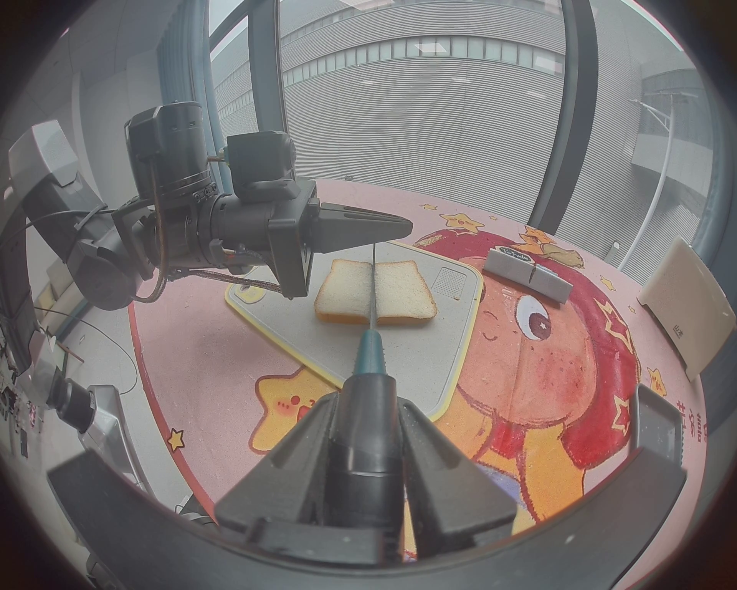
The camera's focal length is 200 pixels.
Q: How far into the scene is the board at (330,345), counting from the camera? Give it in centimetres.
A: 15.9
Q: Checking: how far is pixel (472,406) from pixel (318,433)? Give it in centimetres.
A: 11.7
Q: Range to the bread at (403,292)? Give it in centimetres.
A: 18.2
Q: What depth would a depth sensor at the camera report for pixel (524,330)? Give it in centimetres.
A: 16.5
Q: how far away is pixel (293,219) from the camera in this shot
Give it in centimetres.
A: 9.2
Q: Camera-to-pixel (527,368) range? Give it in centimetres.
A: 13.8
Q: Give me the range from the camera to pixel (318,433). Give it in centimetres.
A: 5.9
